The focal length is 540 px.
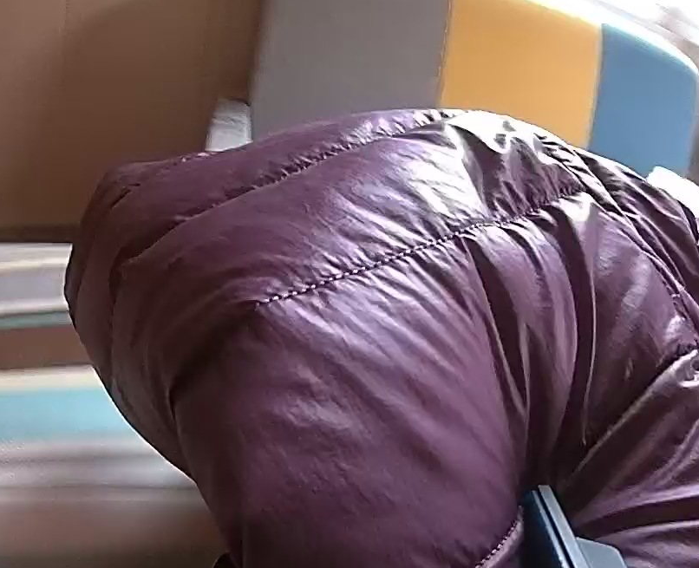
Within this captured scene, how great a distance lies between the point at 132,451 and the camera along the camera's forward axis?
26.9 cm

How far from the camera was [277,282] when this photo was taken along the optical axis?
0.329 feet

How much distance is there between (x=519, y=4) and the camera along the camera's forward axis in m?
1.03

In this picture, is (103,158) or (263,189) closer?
(263,189)

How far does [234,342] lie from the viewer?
9.3 centimetres

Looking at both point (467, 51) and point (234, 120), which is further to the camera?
point (467, 51)

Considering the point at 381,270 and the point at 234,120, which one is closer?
the point at 381,270

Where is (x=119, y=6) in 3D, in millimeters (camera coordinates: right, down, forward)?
(-590, -715, 1134)

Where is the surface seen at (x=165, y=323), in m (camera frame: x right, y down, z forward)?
(-0.036, 0.007, 0.100)

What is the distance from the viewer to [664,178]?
1.05 metres

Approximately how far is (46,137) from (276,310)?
58.76 inches

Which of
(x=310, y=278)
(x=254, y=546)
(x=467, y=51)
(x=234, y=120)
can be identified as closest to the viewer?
(x=254, y=546)

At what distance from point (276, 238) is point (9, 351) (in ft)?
1.00

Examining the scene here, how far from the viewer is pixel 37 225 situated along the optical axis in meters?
1.38

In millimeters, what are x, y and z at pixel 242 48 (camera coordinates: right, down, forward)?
(-278, -595, 1243)

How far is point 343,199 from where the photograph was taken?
0.12 m

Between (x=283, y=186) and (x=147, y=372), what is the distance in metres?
0.05

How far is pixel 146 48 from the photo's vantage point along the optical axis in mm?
1204

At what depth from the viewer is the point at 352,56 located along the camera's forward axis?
3.305 feet

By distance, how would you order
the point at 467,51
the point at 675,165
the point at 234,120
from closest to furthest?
the point at 234,120, the point at 467,51, the point at 675,165

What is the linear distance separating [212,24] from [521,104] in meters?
0.76

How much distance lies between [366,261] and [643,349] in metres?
0.08

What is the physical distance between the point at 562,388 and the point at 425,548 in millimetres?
53
